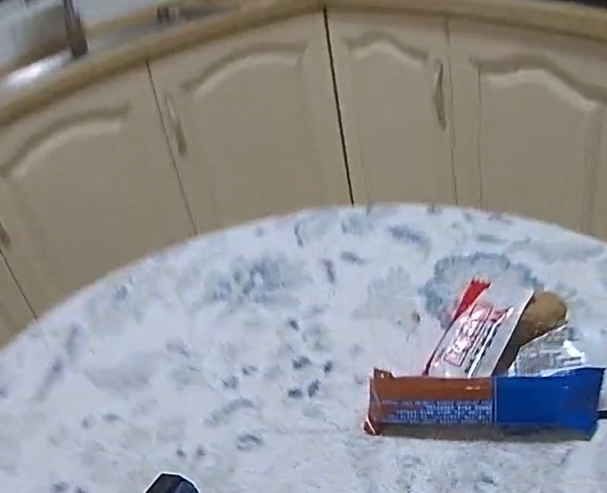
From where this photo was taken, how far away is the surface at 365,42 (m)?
1.111 m.
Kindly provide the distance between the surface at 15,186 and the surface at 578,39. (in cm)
102.9 cm.
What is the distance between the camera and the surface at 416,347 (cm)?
28.8 cm.
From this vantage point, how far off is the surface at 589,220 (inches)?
31.3 in.
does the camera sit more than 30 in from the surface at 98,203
Yes.
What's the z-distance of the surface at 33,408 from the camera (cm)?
31.7 cm.
